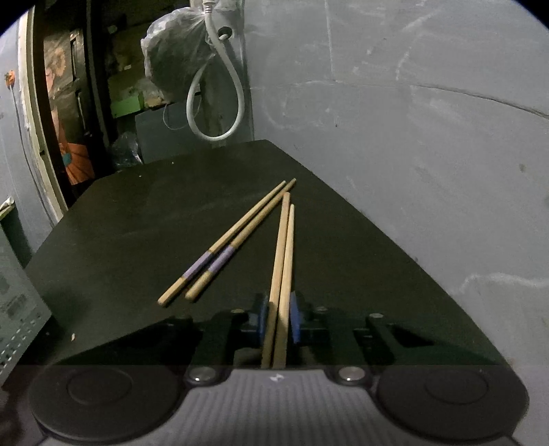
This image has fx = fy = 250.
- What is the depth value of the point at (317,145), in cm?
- Roughly 38.7 centimetres.
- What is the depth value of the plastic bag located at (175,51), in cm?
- Roughly 53.0 centimetres.
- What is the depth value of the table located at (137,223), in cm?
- Roughly 30.9 centimetres.
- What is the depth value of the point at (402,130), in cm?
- Roughly 20.9 centimetres.
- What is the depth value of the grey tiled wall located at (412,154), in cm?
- Roughly 20.6 centimetres.
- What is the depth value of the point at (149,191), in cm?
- Roughly 40.5 centimetres.
